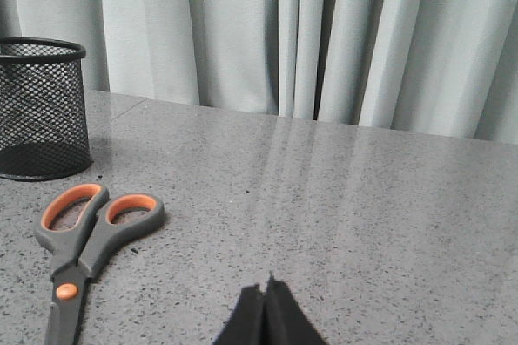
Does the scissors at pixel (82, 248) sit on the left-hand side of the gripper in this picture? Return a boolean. true
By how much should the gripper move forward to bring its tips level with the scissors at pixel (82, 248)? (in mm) Roughly 132 millimeters.
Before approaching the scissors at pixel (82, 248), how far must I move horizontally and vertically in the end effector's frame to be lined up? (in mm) Left by 108 millimeters, down by 46 millimeters.
